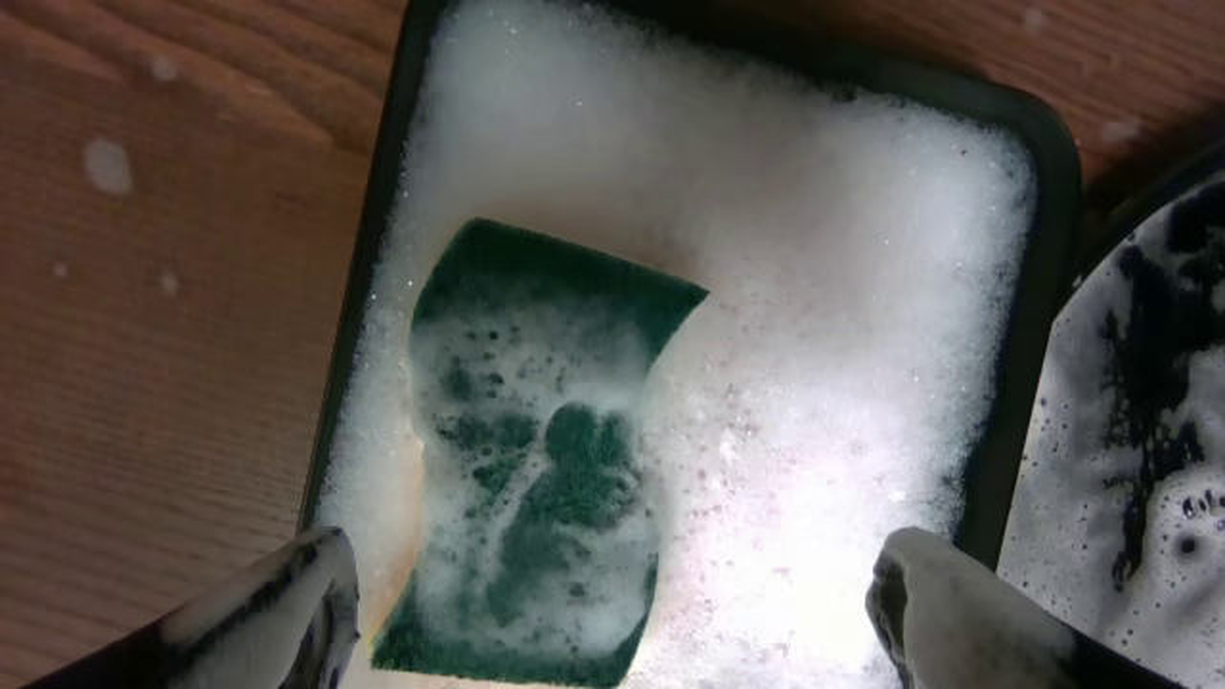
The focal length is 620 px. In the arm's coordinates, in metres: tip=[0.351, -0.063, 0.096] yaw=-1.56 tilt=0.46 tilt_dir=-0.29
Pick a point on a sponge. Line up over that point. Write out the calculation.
Sponge: at (538, 481)
Where the gripper would land: (576, 468)
Offset right in the image ≈ -0.010 m
Offset up in the image ≈ -0.002 m
Image right, in the arm's axes = (cos(yaw), sin(yaw)) = (cos(-1.56), sin(-1.56)) = (0.011, -1.000)
Image up, in the arm's axes = (-sin(yaw), cos(yaw)) = (1.000, 0.011)
Move = offset right × image right + offset up × image up = -0.010 × (0.011, -1.000) + (-0.002) × (1.000, 0.011) = (-0.002, 0.010) m
Goal = tip + move = (0.351, -0.063) + (-0.002, 0.010) = (0.349, -0.053) m
Length of the move = √((-0.002)² + 0.010²) = 0.010 m
Lined up before the move (within 0.02 m)? 0.010 < 0.02, so yes
